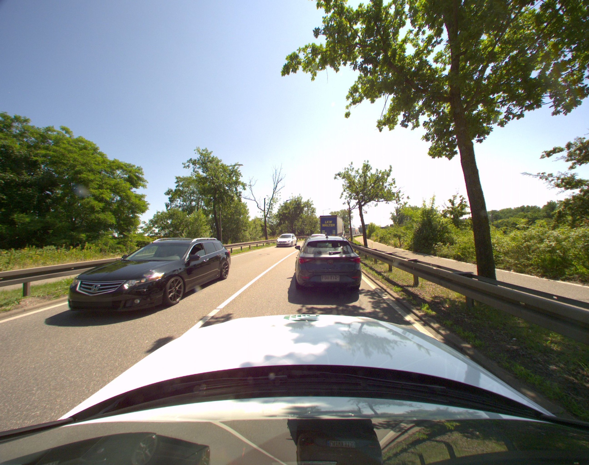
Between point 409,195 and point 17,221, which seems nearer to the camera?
point 409,195

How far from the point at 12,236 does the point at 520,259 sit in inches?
1135

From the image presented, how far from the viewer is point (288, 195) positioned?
40.7 m

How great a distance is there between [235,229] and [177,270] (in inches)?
975

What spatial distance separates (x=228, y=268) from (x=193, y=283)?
214cm

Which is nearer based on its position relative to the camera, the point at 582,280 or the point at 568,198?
the point at 582,280

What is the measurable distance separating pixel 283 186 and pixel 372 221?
645 inches

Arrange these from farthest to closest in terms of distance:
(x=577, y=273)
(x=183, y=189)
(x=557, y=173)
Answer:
(x=183, y=189), (x=557, y=173), (x=577, y=273)

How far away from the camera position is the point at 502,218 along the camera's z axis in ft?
29.4

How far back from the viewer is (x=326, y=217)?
107 ft

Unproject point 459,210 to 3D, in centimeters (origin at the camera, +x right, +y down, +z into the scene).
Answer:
(1181, -148, 1622)

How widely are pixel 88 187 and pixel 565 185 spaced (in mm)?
31120

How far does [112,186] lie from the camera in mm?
20627

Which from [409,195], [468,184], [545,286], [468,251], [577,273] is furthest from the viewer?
[409,195]

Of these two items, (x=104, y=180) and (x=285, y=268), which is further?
(x=104, y=180)

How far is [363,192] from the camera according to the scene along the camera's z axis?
48.4 ft

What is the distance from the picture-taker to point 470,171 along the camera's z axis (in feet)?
14.3

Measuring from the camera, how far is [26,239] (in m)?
16.5

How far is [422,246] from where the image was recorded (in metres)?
13.1

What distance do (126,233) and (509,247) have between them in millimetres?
27144

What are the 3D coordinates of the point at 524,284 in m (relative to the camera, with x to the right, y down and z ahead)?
(5.44, 1.28, 5.32)

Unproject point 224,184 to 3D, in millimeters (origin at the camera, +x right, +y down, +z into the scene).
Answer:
(-5403, -3309, 15985)

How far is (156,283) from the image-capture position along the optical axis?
15.2 feet
